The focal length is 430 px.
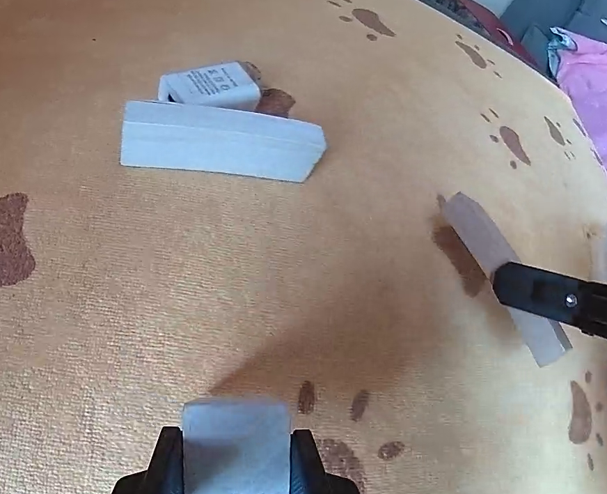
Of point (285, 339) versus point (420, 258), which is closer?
point (285, 339)

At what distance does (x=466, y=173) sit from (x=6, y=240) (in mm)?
283

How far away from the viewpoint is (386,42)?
342 mm

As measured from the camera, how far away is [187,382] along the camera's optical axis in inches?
5.91

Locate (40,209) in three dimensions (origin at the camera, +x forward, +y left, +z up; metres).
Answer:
(0.157, 0.110, 0.020)

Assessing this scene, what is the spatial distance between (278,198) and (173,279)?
0.068m

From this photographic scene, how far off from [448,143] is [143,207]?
0.731 ft

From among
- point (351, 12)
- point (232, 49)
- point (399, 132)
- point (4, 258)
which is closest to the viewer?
point (4, 258)

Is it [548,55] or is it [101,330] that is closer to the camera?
[101,330]

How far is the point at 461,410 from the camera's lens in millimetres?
198

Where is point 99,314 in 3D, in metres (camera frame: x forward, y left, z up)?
(0.148, 0.077, -0.024)

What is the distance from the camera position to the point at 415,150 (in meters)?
0.276

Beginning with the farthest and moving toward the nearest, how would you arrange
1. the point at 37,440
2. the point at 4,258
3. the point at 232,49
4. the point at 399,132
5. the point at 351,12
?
the point at 351,12, the point at 399,132, the point at 232,49, the point at 4,258, the point at 37,440

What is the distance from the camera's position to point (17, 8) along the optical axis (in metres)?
0.214

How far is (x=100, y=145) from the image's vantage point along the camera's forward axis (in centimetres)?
18.4

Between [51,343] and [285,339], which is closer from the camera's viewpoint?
[51,343]

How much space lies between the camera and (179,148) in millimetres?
182

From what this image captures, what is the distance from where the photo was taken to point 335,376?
17.7 centimetres

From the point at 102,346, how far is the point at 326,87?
8.26 inches

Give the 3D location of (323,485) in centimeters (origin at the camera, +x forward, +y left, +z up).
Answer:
(8.4, -0.6, -5.2)

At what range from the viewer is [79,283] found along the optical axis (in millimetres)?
150

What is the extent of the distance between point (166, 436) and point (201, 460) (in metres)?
0.011

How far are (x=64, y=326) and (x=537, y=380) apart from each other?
0.261 meters
